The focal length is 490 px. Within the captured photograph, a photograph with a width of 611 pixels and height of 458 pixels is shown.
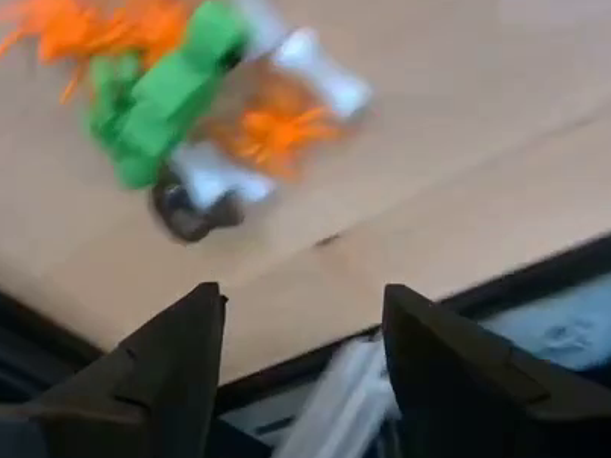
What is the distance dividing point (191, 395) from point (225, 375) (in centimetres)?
13.1

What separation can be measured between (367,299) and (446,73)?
0.085 metres

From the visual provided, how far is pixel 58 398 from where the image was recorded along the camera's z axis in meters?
0.057

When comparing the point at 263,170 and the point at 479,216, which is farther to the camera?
the point at 479,216

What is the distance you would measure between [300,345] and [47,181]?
11.1cm

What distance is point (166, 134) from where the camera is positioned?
4.23 inches

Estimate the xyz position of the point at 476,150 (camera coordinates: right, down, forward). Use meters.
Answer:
(0.046, -0.021, 0.138)

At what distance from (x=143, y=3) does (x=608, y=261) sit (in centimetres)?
16.7

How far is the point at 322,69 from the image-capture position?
11.5 cm

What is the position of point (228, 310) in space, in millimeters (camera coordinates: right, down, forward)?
(-28, 29, 174)

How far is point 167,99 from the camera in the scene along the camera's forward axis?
0.333 ft

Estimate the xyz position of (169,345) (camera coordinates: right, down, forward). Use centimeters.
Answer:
(-2.1, 1.8, 7.3)

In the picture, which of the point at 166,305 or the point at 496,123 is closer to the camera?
the point at 496,123

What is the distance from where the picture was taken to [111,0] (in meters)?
0.100

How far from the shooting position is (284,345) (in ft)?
0.630

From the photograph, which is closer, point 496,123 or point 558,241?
point 496,123

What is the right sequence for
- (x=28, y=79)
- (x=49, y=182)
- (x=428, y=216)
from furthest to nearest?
1. (x=428, y=216)
2. (x=49, y=182)
3. (x=28, y=79)

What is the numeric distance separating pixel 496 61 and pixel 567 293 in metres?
0.103

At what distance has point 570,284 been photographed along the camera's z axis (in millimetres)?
182

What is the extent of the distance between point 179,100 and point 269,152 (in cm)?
2.8

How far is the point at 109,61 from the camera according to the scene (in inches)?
4.10

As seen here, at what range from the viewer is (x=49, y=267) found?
0.151 meters

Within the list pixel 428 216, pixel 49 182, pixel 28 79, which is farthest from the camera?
pixel 428 216
